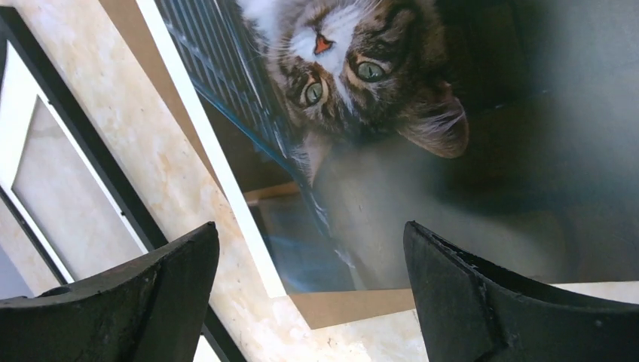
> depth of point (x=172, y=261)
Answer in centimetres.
approximately 9.9 cm
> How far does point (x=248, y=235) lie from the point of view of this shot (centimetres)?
approximately 25.1 cm
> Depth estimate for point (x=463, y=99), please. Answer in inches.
approximately 5.7 in
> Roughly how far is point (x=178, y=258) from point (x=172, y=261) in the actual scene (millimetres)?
approximately 3 mm
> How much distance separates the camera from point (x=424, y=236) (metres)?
approximately 0.123 m
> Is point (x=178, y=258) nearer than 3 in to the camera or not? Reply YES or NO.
NO
